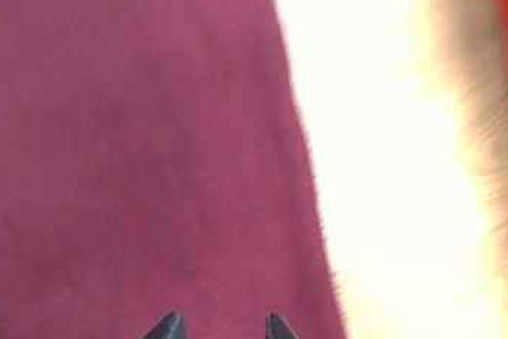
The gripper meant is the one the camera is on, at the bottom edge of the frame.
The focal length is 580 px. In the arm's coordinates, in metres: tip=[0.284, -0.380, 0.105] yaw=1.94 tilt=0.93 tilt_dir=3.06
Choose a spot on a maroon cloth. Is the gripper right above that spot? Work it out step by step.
Maroon cloth: pixel (38, 144)
Where the gripper would land: (127, 291)
Gap right in the picture ≈ -0.030 m
Gap up in the picture ≈ 0.052 m
Picture right, in the arm's axes = (cos(yaw), sin(yaw)) = (cos(1.94), sin(1.94)) = (-0.361, 0.933)
Picture up, in the arm's axes = (-sin(yaw), cos(yaw)) = (-0.933, -0.361)
Move = gap right × picture right + gap up × picture up = -0.030 × (-0.361, 0.933) + 0.052 × (-0.933, -0.361) = (-0.038, -0.047) m
New position = tip + move = (0.284, -0.380) + (-0.038, -0.047) = (0.246, -0.427) m
Length of the move = √((-0.038)² + (-0.047)²) = 0.060 m
Lined up (within 0.02 m)? 0.060 ≥ 0.02, so no
